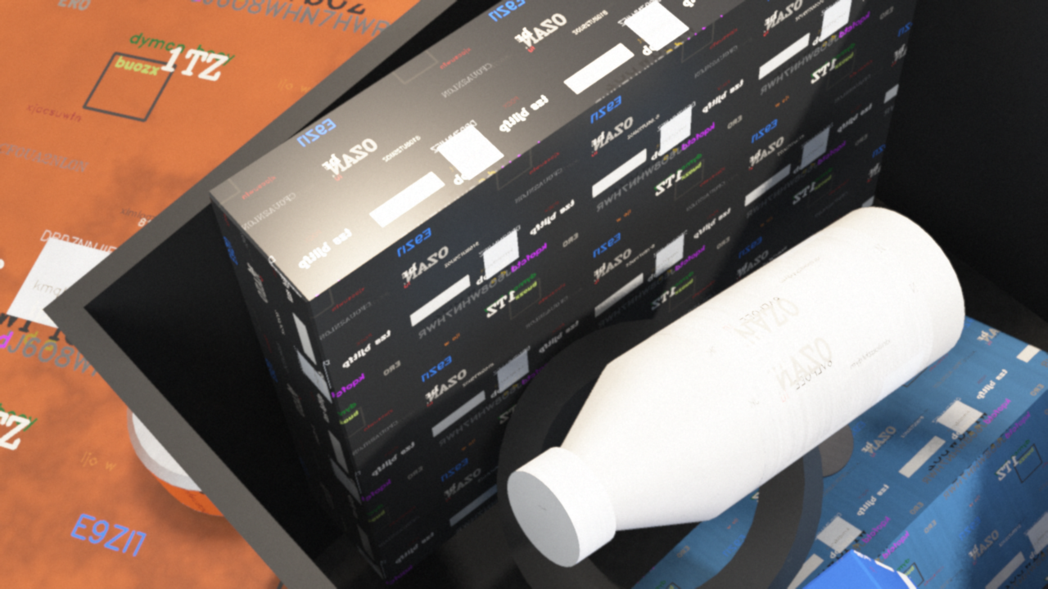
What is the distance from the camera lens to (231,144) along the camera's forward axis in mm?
813

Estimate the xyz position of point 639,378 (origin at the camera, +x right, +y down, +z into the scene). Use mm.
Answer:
(32, 23, 472)

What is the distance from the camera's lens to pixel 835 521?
0.569m

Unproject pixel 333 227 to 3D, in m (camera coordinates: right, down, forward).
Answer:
(-0.052, -0.018, 0.464)

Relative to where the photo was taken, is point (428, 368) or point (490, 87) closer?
point (490, 87)

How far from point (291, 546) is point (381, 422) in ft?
0.255

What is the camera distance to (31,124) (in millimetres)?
844

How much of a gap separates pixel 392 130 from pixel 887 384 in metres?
0.164

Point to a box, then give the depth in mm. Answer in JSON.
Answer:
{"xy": [535, 222], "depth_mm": 506}

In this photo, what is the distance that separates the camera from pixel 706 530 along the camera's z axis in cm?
59.3

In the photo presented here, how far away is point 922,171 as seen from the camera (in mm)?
676

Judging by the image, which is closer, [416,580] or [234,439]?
[234,439]

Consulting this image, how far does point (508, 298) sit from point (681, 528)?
0.593 feet

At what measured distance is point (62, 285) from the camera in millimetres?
791

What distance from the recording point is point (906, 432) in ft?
1.911

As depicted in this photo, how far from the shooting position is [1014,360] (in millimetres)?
583

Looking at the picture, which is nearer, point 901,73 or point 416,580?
point 901,73

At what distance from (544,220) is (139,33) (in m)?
0.420
